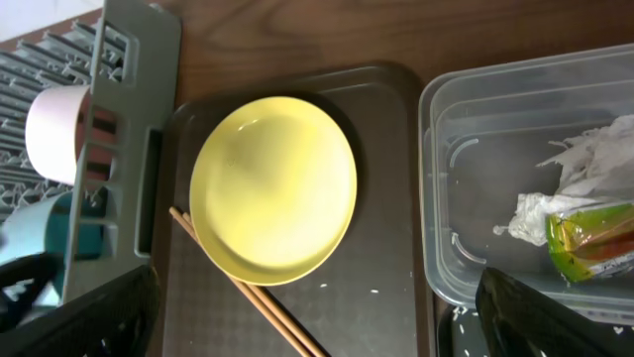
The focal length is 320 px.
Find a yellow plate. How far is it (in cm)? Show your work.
Position in the image: (273, 186)
Edge pixels: (273, 97), (273, 284)
Span in the image = 284 - 97 = 187 px
Real span: about 18.6 cm
Depth = focal length * real span / span in the image = 320 * 18.6 / 187 = 31.8 cm
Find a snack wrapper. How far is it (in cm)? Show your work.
Position in the image: (590, 229)
Edge pixels: (588, 206), (598, 277)
Span in the image = sqrt((598 - 588)^2 + (277 - 206)^2) = 72 px
Real span: about 4.6 cm
Depth = focal length * real span / span in the image = 320 * 4.6 / 72 = 20.4 cm
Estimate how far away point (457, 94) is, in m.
0.196
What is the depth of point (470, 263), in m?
0.255
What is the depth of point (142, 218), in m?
0.362
